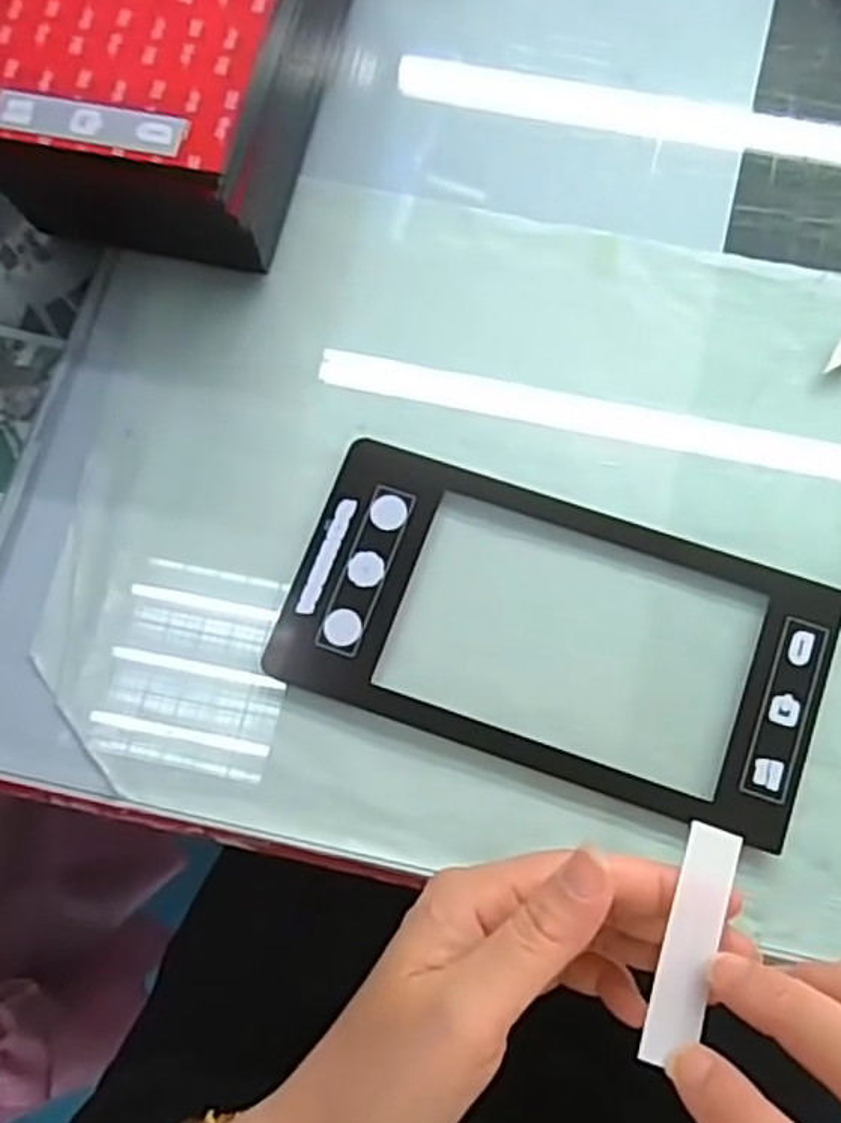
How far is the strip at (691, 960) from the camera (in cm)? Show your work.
Edge pixels: (715, 828), (663, 1068)
True size: about 6.9 cm
Size in the image = sqrt((715 - 663)^2 + (1068 - 828)^2) = 246 px
Focal length: about 890 px
Distance from the camera = focal length * true size / size in the image = 890 * 6.9 / 246 = 25.0 cm
